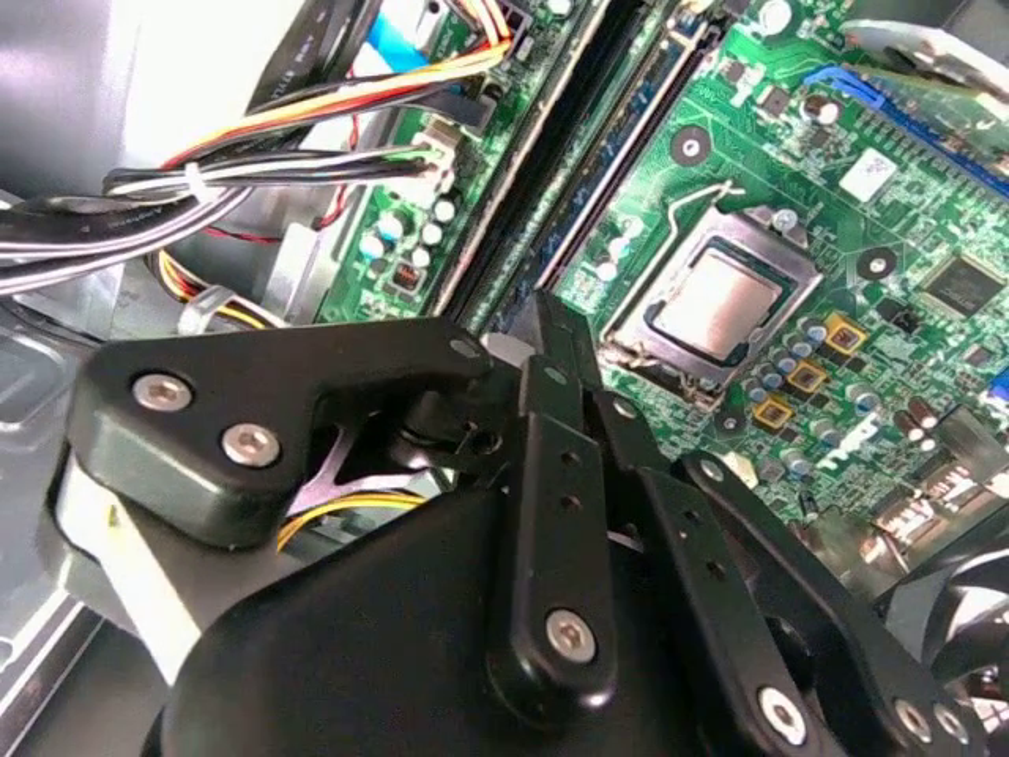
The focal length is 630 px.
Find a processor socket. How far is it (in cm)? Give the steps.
Position in the image: (716, 295)
Edge pixels: (657, 364), (770, 230)
Apparent span = √((770 - 657)² + (364 - 230)²) = 175 px
True span ≈ 5.8 cm
Depth = focal length · true span / apparent span = 630 · 5.8 / 175 = 20.9 cm
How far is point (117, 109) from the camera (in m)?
0.210
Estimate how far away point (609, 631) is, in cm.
6.8
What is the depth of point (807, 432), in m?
0.240
